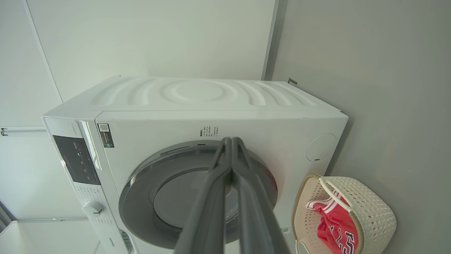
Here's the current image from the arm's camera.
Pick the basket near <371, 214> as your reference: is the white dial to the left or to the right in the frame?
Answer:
left
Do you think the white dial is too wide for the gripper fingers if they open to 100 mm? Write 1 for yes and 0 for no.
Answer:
0
